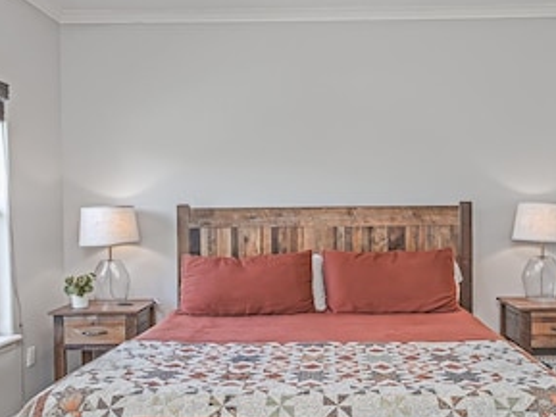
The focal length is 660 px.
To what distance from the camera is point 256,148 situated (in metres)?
4.54

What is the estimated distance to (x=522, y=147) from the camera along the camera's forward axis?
438 cm

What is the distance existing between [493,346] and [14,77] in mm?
3104

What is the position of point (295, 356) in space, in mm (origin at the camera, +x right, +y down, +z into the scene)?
(77, 611, 2701)

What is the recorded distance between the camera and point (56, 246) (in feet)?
15.0

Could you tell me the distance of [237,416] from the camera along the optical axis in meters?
2.18

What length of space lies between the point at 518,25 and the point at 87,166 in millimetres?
3071

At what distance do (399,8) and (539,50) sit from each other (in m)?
0.99

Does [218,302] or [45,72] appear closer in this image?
[218,302]

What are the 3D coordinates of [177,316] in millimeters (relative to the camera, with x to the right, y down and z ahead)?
(-559, 617, 3800)

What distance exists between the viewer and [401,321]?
11.4 feet

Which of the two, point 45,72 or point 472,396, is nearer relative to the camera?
point 472,396

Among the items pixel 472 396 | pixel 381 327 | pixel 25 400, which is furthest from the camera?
pixel 25 400

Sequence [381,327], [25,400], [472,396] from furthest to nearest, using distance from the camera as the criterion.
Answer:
[25,400] → [381,327] → [472,396]

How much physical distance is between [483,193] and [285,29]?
68.5 inches

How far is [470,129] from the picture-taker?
14.5 ft

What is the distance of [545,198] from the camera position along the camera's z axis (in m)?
4.34

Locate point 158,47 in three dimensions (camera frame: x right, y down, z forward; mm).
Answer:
(-795, -1092, 4608)

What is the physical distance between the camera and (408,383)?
7.51 feet

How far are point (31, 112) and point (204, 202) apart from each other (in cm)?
121

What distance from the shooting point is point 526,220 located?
4041 millimetres

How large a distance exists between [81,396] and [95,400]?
6 centimetres

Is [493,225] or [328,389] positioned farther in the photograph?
[493,225]
